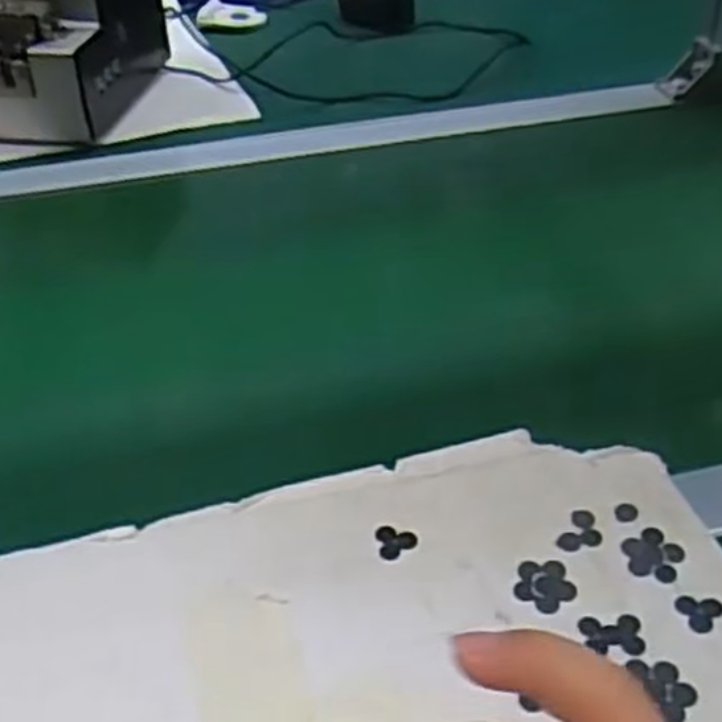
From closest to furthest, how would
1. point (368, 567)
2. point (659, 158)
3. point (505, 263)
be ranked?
point (368, 567), point (659, 158), point (505, 263)

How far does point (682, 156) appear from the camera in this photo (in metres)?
0.990

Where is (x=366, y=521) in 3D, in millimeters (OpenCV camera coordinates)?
(3, 74, 462)

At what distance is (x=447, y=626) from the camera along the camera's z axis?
421mm

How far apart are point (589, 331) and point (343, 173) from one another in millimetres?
359

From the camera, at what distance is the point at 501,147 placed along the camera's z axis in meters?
1.115

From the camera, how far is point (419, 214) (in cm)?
117.4

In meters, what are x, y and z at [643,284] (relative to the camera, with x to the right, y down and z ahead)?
(0.284, -0.077, 1.011)

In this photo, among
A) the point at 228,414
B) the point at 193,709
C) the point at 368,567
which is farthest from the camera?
the point at 228,414

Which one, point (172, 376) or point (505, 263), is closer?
point (505, 263)

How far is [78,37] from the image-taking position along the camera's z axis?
0.771m

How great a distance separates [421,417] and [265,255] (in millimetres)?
270

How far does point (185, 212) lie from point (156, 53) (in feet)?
1.004

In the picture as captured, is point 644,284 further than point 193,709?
Yes

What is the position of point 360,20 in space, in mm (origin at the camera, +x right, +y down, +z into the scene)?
(-1, -354, 1039)

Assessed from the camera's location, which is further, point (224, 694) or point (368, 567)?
point (368, 567)

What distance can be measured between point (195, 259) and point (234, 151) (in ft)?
1.377

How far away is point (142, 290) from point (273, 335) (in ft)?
0.554

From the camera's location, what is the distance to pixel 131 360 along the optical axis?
4.097ft

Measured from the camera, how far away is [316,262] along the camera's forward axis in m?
1.202

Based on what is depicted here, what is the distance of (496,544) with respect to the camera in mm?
452

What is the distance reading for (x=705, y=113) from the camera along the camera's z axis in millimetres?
975

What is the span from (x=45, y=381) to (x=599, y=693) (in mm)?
1151
